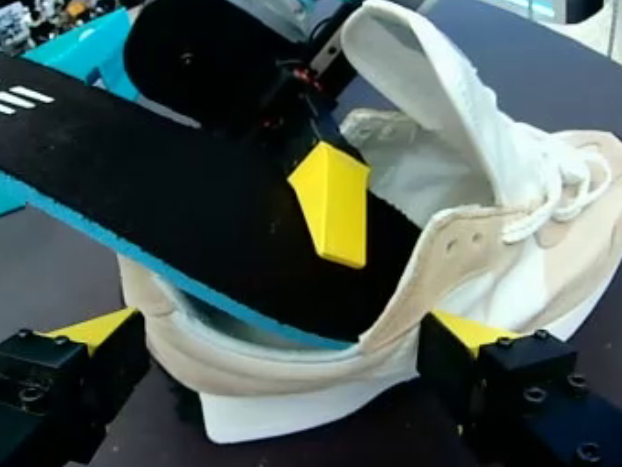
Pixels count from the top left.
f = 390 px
1. Say the depth of the insole seen at (72, 149).
83 millimeters
2. Say the depth of the spot at (322, 310).
113 millimeters
3. Say the depth of the spot at (17, 107).
77 millimeters
4. Say the depth of the spot at (428, 442).
158 millimeters
5. Say the depth of the spot at (85, 138).
87 millimeters
